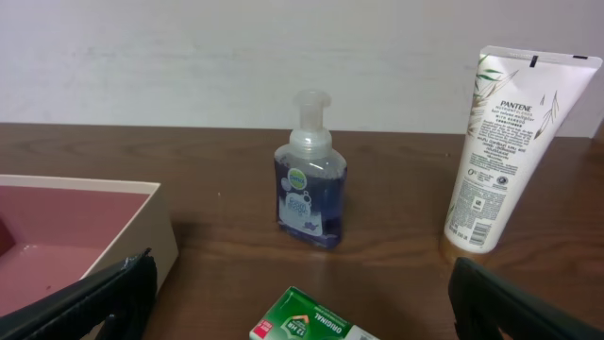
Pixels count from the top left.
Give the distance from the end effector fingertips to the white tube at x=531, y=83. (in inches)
9.6 inches
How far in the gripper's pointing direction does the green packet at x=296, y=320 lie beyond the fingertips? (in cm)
9.3 centimeters
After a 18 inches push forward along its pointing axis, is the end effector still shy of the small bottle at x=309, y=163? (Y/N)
N
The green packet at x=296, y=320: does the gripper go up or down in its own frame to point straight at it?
down
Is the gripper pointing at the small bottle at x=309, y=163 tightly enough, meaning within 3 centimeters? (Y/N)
N
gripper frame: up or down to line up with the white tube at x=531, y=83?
up
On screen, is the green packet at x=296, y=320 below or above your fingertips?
below
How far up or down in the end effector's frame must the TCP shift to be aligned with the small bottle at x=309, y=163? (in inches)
down 1.8 inches
